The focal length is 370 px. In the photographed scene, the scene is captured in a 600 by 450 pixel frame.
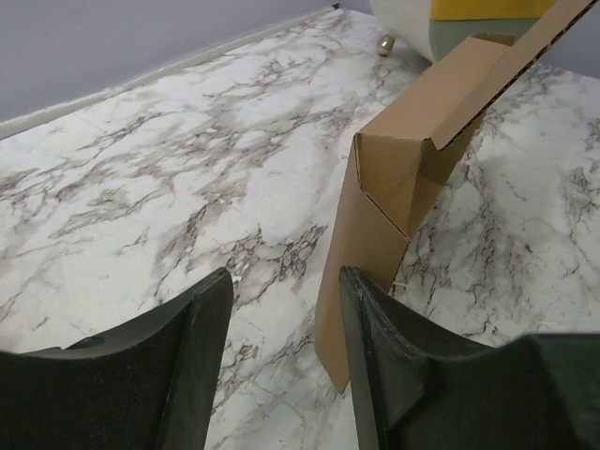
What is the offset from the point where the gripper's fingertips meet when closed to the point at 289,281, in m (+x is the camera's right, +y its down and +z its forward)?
(-0.003, 0.020, 0.123)

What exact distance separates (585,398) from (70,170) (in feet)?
1.33

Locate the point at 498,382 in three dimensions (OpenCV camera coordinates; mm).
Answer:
(20, 16, 38)

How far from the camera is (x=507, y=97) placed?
1.671 ft

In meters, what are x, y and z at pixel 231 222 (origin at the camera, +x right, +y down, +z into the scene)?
(-0.061, -0.006, 0.310)

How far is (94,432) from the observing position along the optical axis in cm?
5.6

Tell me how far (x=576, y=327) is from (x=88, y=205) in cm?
39.4

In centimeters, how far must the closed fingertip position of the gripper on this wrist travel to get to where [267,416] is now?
10.6

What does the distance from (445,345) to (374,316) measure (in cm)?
2.4

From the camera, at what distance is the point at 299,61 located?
551mm

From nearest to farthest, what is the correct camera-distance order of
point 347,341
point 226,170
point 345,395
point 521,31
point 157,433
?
point 157,433
point 347,341
point 345,395
point 226,170
point 521,31

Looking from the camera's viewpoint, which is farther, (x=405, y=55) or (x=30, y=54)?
(x=405, y=55)

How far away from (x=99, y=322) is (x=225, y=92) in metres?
0.33

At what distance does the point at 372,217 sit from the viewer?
0.15m

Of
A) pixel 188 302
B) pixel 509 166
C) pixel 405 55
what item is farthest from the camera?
pixel 405 55

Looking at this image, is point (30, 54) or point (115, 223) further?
point (30, 54)

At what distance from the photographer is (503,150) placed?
416mm

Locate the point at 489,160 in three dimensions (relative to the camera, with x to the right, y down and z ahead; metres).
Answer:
(0.204, -0.076, 0.399)

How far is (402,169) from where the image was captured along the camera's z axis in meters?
0.15

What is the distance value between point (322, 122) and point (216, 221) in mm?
196

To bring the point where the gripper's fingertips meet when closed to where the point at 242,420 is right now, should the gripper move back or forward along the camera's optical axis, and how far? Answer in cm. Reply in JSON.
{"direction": "forward", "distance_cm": 5.5}

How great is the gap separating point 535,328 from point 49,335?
328 mm

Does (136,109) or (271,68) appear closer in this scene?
(136,109)

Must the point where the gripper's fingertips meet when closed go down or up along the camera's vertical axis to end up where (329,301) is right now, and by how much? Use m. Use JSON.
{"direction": "down", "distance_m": 0.019}

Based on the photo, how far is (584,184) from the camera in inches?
15.00

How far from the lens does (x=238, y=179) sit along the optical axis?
34.9 cm

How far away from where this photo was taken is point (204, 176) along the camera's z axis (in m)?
0.35
